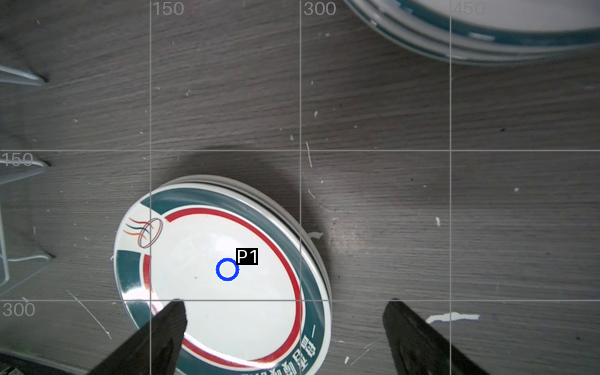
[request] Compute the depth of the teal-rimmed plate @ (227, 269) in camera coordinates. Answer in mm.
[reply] 157 millimeters
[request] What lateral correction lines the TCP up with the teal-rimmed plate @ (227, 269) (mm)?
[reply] 47 millimeters left
